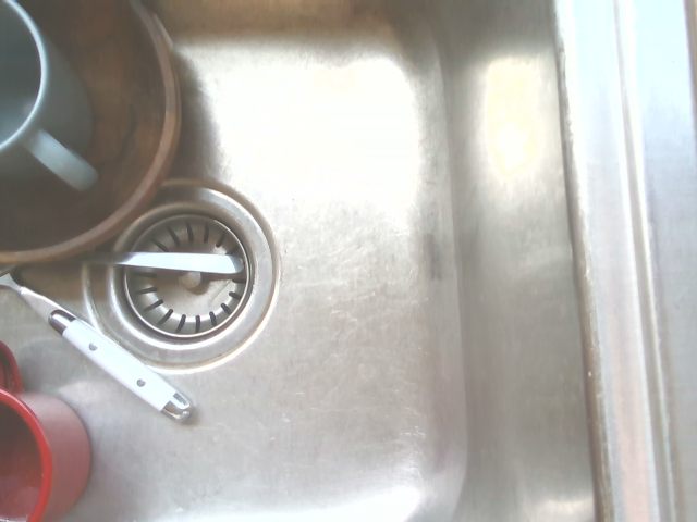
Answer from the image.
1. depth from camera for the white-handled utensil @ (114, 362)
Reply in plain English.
The photo places the white-handled utensil @ (114, 362) at a depth of 379mm.
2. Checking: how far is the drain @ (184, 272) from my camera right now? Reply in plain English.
The camera's distance to the drain @ (184, 272) comes out to 390mm.
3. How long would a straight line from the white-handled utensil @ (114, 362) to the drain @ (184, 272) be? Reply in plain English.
A straight line from the white-handled utensil @ (114, 362) to the drain @ (184, 272) would be 64mm long.
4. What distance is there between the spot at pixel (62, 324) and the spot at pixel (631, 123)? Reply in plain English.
From the spot at pixel (62, 324) to the spot at pixel (631, 123) it is 319mm.
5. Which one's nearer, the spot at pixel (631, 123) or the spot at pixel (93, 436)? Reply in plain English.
Depth-wise, of the spot at pixel (631, 123) and the spot at pixel (93, 436), the nearer is the spot at pixel (631, 123).
